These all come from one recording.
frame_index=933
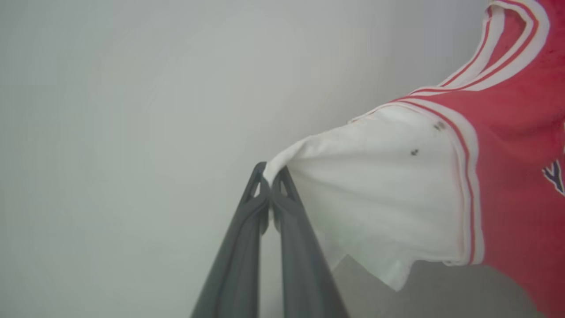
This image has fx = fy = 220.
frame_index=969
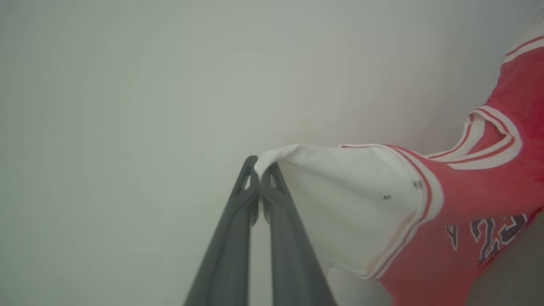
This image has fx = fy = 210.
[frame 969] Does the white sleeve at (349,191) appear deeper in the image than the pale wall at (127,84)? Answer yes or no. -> No.
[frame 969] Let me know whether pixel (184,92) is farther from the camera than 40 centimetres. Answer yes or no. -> No.
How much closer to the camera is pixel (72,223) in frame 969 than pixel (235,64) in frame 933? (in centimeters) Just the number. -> 9.6
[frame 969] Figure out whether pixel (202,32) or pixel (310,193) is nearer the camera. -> pixel (310,193)
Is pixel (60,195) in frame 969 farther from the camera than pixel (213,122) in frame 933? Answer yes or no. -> No.
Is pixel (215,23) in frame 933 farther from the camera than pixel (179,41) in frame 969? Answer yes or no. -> Yes.
